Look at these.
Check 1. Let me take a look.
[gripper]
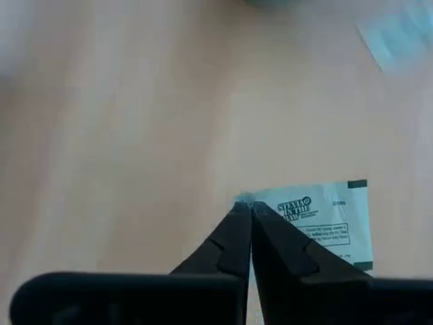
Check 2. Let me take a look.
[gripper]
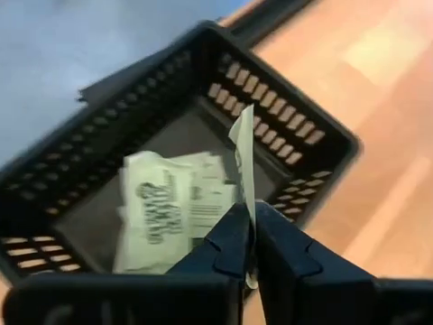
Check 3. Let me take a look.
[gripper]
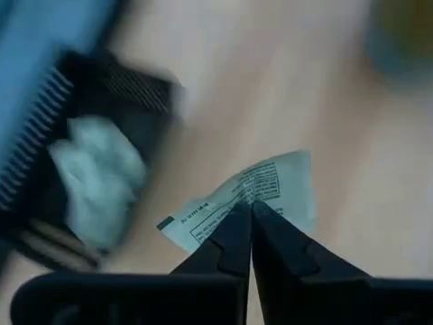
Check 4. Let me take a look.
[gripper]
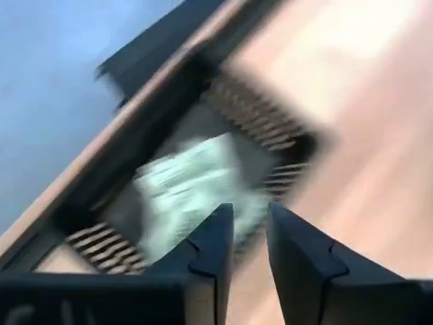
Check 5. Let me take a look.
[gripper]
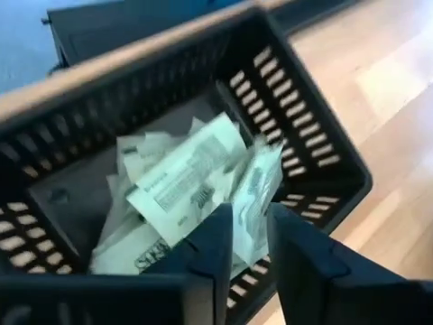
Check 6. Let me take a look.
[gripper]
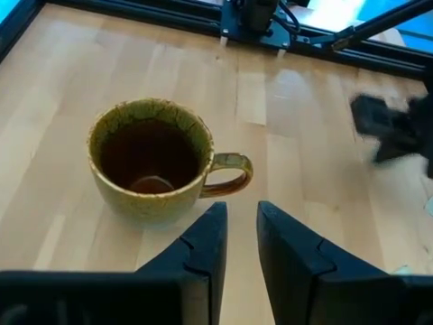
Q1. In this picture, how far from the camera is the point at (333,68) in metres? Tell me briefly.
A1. About 0.538 metres.

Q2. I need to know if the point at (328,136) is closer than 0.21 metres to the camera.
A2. no

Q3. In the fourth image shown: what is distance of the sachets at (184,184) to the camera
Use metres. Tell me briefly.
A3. Close to 0.202 metres.

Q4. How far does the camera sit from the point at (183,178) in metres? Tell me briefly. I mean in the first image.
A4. The point at (183,178) sits about 0.186 metres away.

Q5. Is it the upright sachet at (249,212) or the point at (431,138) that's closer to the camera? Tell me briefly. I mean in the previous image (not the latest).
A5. Closer: the upright sachet at (249,212)

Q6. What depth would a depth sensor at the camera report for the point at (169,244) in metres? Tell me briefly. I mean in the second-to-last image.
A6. I'd estimate 0.123 metres.

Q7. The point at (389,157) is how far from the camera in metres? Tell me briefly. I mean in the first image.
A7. Depth: 0.204 metres.

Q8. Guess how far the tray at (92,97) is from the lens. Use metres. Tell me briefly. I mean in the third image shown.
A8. Its depth is about 0.267 metres.

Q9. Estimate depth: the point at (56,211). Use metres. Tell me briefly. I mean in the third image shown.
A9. Roughly 0.254 metres.

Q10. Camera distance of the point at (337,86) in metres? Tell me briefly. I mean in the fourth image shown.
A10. 0.249 metres, roughly.

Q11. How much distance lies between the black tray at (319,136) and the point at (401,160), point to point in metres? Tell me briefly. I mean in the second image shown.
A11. About 0.097 metres apart.

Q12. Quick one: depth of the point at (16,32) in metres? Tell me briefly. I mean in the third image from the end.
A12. Roughly 0.922 metres.

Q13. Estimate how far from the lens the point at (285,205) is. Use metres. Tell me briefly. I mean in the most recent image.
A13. That's 0.361 metres.

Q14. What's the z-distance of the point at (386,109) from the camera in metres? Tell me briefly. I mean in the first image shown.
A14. Depth: 0.210 metres.

